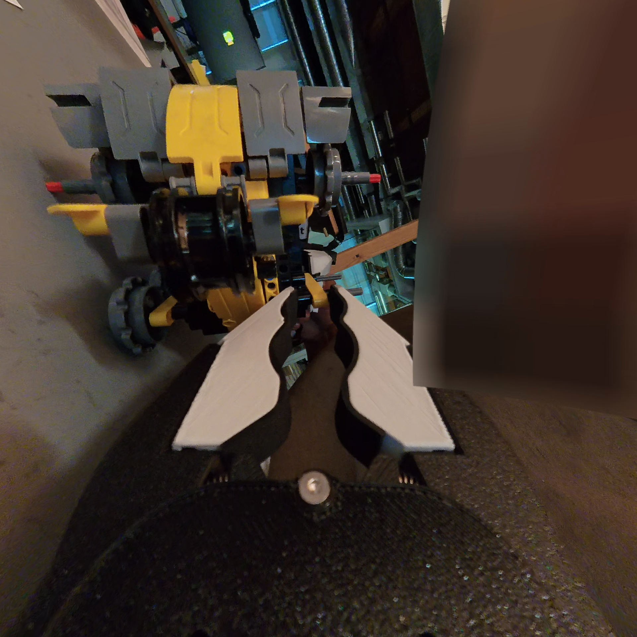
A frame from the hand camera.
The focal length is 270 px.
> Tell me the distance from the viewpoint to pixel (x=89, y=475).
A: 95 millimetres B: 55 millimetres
A
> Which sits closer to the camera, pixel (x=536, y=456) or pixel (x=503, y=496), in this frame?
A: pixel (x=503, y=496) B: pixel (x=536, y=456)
A
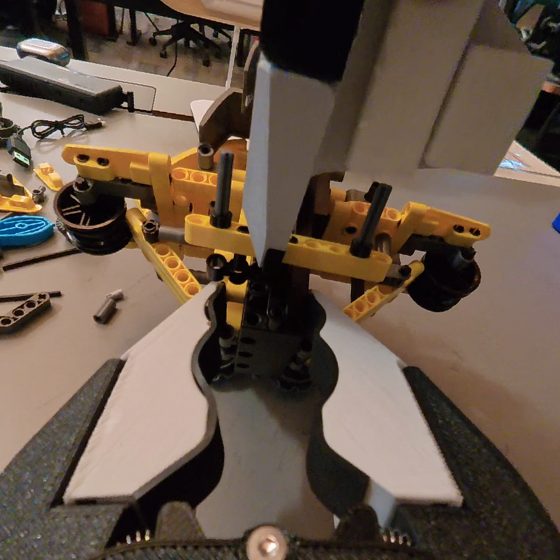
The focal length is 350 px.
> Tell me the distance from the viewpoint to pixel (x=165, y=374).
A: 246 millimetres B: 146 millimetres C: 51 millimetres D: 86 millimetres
D
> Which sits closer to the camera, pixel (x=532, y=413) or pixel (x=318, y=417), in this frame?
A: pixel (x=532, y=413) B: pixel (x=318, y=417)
B
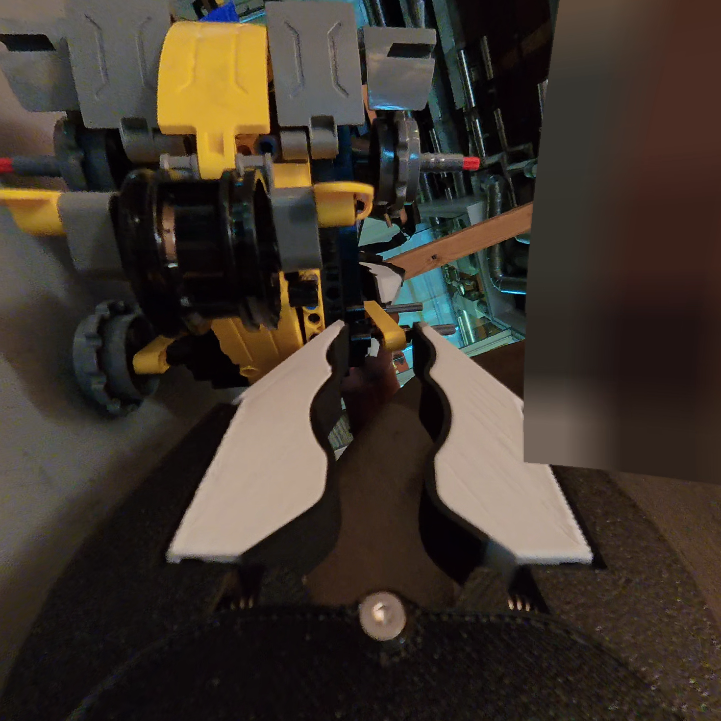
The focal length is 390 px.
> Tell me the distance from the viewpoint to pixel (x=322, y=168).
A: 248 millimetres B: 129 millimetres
B
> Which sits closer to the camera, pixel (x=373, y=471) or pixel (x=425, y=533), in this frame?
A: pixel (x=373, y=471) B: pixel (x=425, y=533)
B
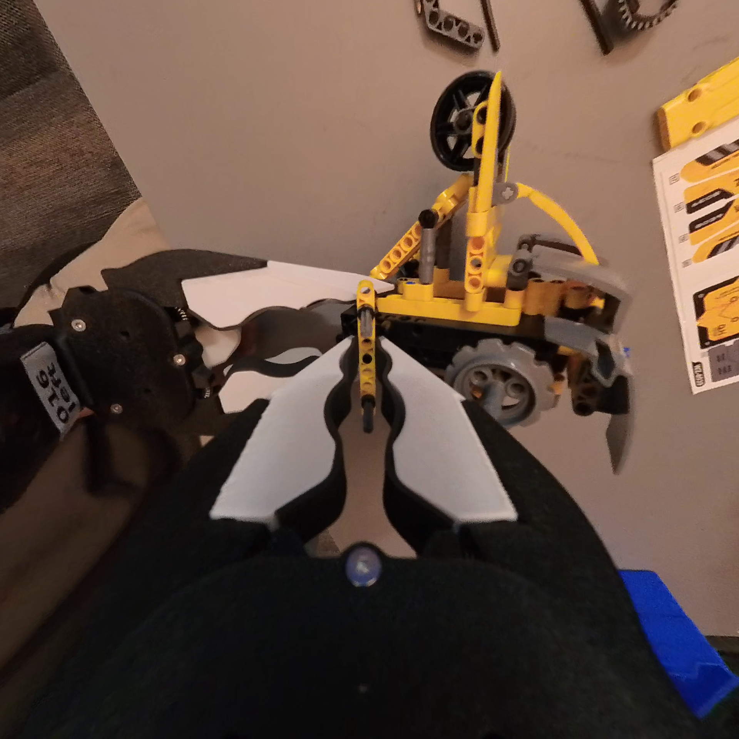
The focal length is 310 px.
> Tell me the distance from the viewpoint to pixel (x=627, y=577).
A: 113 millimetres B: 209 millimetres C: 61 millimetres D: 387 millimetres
D
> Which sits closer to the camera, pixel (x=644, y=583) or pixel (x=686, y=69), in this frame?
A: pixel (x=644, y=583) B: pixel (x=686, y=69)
B
